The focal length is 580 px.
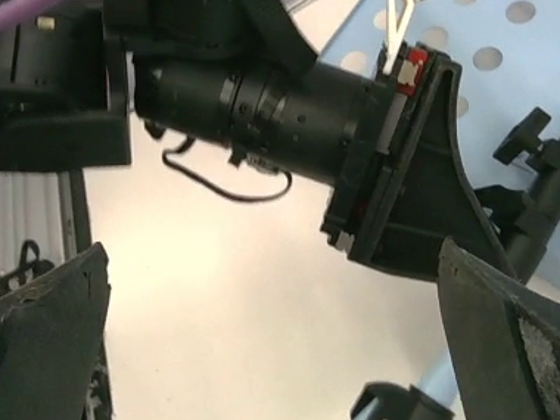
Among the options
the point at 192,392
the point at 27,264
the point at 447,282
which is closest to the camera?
the point at 447,282

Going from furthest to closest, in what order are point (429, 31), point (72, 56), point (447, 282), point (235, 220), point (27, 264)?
point (27, 264) → point (235, 220) → point (429, 31) → point (72, 56) → point (447, 282)

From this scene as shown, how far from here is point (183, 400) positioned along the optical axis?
0.458m

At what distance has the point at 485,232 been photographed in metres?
0.265

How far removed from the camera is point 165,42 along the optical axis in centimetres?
23.0

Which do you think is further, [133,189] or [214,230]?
[133,189]

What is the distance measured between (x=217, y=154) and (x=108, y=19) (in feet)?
1.094

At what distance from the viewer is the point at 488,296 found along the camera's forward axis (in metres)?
0.111

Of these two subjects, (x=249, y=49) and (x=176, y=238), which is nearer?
(x=249, y=49)

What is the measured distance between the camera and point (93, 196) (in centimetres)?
60.8

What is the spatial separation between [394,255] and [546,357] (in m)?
0.181

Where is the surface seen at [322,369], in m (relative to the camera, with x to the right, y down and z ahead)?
(0.030, 0.114, 0.418)

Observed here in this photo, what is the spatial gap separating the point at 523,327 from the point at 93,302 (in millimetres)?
95

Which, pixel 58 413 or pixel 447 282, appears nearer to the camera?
pixel 58 413

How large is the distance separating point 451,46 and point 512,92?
6.2cm

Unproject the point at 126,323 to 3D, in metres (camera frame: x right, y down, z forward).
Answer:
(-0.135, 0.099, 0.517)

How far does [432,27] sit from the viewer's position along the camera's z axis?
0.423 meters

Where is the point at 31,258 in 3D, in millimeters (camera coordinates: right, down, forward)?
(-250, 49, 591)

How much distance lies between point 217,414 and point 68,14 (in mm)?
313

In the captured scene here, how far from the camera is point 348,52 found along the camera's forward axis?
0.437m

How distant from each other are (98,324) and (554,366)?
10.3 centimetres

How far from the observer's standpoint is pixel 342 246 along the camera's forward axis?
26.1 centimetres

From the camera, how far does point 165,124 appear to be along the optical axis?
26.0cm
